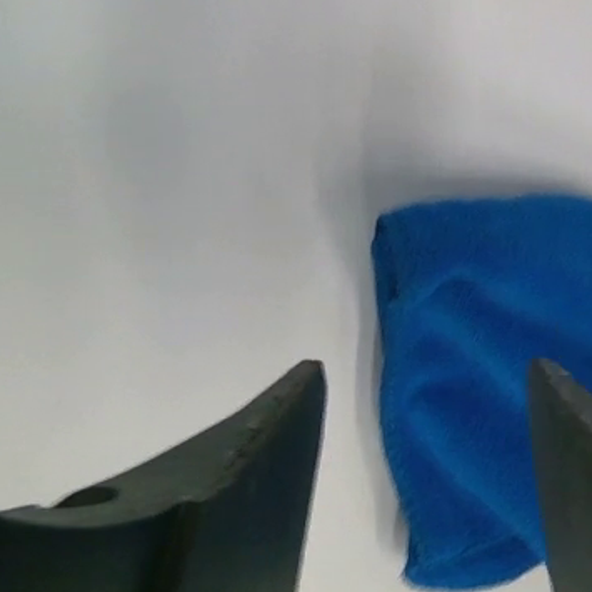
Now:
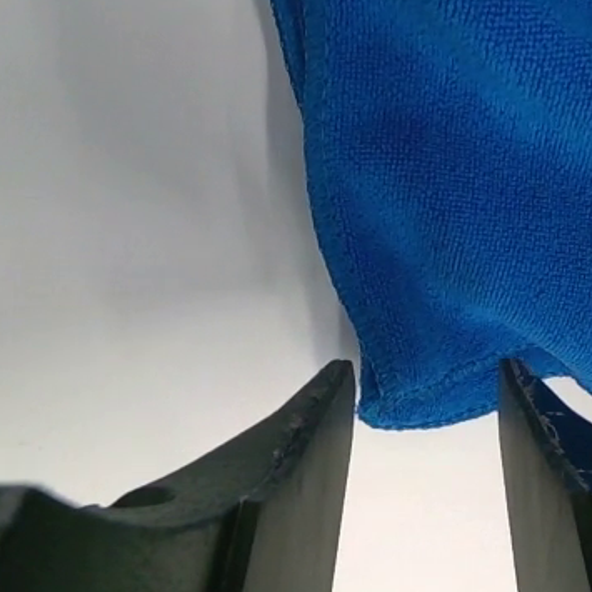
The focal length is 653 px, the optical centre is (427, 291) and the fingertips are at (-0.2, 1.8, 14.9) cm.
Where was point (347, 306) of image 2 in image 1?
[400, 499]
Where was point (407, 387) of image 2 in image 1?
[437, 557]
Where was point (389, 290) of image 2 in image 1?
[428, 490]
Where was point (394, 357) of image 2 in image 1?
[430, 536]
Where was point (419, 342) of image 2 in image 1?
[447, 525]
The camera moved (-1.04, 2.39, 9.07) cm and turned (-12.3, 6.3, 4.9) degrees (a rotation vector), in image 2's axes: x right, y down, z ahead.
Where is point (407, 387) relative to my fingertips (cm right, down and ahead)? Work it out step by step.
Same point in image 1: (437, 557)
Lens distortion: too large to triangulate
Depth by eye ~ 17.0 cm
Right of the camera = (x - centre x) * depth / focal length = (407 - 427) * 17.0 / 653 = -0.5 cm
Down from the camera = (y - centre y) * depth / focal length = (387 - 291) * 17.0 / 653 = 2.5 cm
Offset = (right, down, depth) - fingertips = (-0.5, 2.5, 17.0) - (-0.2, 1.8, 14.9) = (-0.3, 0.7, 2.1) cm
Between the fingers? no
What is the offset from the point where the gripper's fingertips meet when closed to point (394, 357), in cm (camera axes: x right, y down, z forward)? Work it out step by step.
Same point in image 1: (430, 536)
Lens distortion: too large to triangulate
Depth by eye ~ 16.8 cm
Right of the camera = (x - centre x) * depth / focal length = (394 - 427) * 16.8 / 653 = -0.8 cm
Down from the camera = (y - centre y) * depth / focal length = (357 - 291) * 16.8 / 653 = 1.7 cm
Offset = (right, down, depth) - fingertips = (-0.8, 1.7, 16.8) - (-0.2, 1.8, 14.9) = (-0.6, -0.1, 1.9) cm
Between the fingers? maybe
